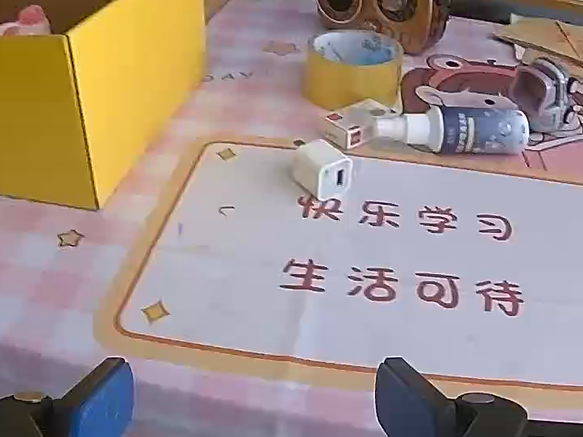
Query: If the white charger plug is nudged a bit to the left in the camera view, does the horizontal gap between it and the spray bottle at <460, 131> shrink?
Result: no
Query: A speaker who always confuses left and right asks for 'the right one' of the white charger plug and the spray bottle at <460, 131> in this picture. Which do they actually want, the white charger plug or the spray bottle at <460, 131>?
Result: the white charger plug
